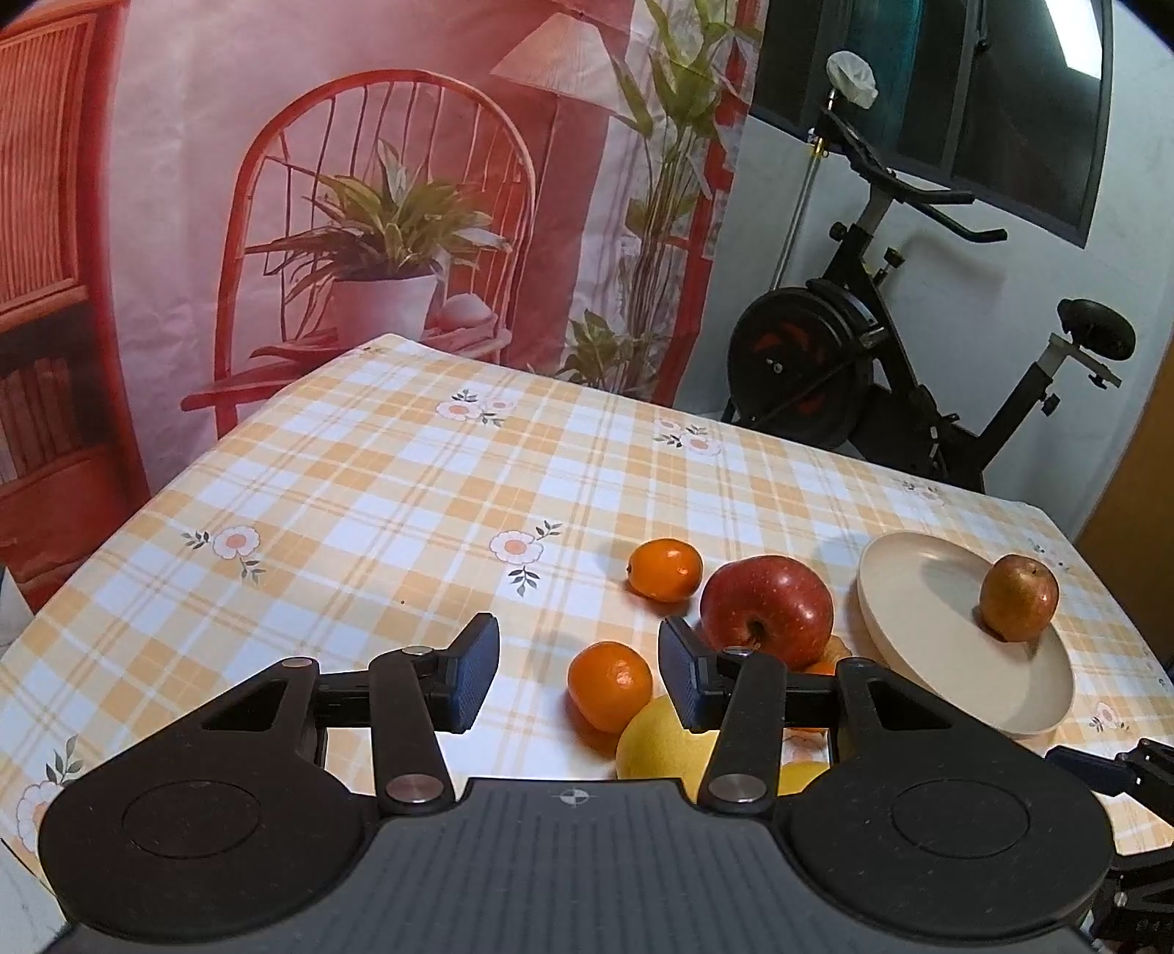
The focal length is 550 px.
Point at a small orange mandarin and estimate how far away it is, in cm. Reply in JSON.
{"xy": [662, 568], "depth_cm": 28.8}
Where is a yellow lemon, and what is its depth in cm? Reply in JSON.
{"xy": [654, 746], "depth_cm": 17.3}
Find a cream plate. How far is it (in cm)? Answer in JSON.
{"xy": [919, 584], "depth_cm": 34.6}
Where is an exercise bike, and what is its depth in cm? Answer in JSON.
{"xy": [808, 349], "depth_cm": 132.0}
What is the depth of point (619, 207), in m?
0.774
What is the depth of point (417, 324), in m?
0.633
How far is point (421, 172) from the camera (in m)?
0.521
